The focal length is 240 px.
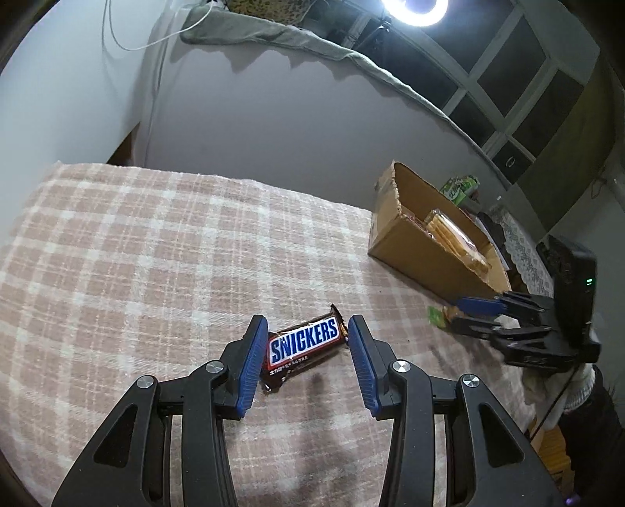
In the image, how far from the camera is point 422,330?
23.2 cm

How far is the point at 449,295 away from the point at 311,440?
243 millimetres

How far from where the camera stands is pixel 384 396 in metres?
0.066

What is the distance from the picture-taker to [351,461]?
122 mm

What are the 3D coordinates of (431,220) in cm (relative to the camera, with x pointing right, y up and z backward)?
(18.9, 5.9, -33.2)

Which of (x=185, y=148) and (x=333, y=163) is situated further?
(x=333, y=163)

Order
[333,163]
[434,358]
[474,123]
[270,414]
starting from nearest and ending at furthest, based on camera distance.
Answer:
[270,414] → [434,358] → [333,163] → [474,123]

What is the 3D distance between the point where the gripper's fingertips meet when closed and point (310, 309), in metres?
0.061

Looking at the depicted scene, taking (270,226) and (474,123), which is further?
(474,123)

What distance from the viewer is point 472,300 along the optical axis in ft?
0.711

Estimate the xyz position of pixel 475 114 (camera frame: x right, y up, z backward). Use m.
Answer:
(1.331, 1.148, -1.296)

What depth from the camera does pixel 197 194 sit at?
0.679ft

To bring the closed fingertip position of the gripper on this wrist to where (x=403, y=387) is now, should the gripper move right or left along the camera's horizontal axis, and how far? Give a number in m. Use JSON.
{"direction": "right", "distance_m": 0.032}

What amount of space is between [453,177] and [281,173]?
2.326 ft

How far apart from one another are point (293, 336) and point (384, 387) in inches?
3.46

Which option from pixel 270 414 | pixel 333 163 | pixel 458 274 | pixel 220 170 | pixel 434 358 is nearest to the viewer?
pixel 270 414

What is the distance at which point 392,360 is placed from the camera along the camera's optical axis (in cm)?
8.1

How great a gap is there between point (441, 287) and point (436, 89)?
1643 mm

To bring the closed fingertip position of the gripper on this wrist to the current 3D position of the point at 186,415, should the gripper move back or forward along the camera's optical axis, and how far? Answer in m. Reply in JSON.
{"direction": "back", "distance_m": 0.079}

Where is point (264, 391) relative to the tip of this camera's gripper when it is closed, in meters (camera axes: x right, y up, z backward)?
(-0.028, -0.051, -0.006)

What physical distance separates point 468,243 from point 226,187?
12.67 inches

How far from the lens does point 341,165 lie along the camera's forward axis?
71.9 cm

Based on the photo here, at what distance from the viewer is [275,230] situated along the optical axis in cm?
22.4

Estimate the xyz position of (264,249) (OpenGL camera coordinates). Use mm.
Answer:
(-38, 8, -205)

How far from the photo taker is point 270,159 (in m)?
0.654

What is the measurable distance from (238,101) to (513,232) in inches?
55.10

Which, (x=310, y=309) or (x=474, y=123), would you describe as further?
(x=474, y=123)
